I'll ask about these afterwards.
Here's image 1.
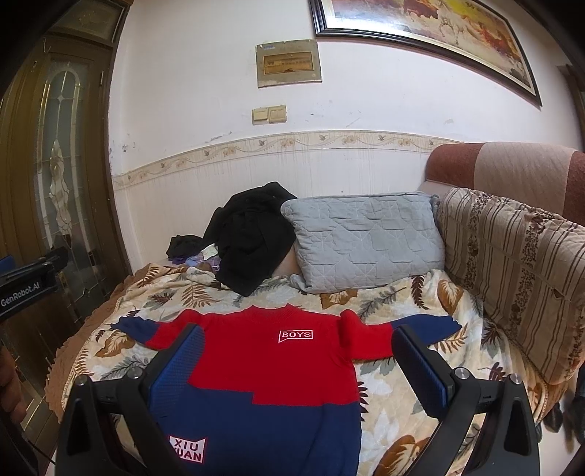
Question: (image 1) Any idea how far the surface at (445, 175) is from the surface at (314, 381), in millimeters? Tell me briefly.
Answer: Close to 989 mm.

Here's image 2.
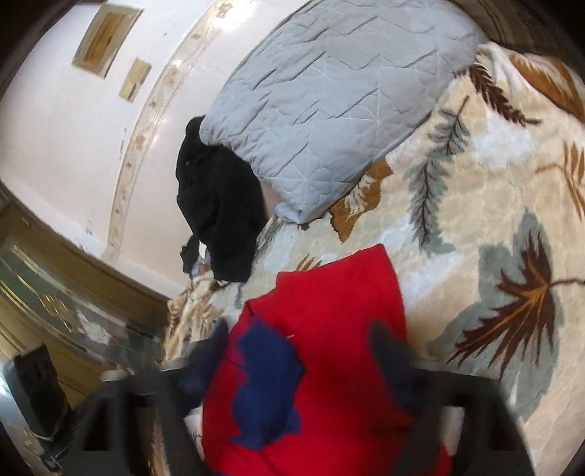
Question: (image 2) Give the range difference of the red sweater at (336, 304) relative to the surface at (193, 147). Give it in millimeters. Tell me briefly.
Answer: -347 mm, approximately.

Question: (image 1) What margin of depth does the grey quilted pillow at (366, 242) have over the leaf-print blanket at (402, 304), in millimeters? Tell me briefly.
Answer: It's 121 mm farther away.

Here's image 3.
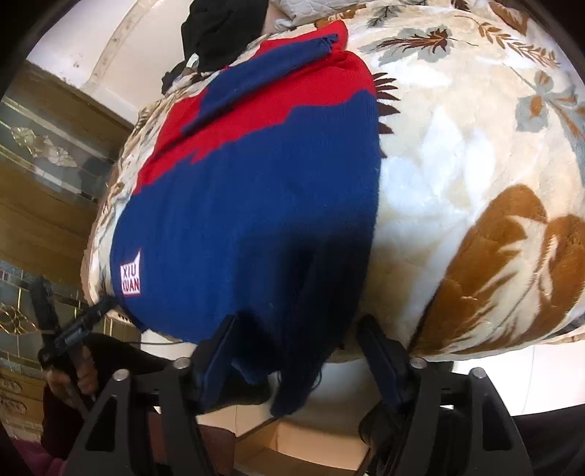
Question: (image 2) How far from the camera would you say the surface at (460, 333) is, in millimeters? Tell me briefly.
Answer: Close to 137 mm.

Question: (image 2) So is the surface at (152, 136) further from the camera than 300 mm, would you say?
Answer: Yep.

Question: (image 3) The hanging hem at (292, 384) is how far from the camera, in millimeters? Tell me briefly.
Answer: 118 mm, roughly.

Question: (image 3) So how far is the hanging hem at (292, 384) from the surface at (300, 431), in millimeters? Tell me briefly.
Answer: Estimated: 708 mm.

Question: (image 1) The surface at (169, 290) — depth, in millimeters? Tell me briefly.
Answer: Estimated at 783 mm.

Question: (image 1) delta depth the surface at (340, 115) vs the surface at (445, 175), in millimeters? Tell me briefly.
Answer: Around 125 mm deeper.

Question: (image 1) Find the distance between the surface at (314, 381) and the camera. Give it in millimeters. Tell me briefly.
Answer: Estimated at 412 mm.

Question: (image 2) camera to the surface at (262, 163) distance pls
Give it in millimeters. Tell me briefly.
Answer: 349 mm.

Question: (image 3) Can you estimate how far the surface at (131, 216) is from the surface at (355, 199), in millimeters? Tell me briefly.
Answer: It's about 339 mm.

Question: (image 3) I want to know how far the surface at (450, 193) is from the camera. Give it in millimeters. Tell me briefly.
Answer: It's 90 mm away.

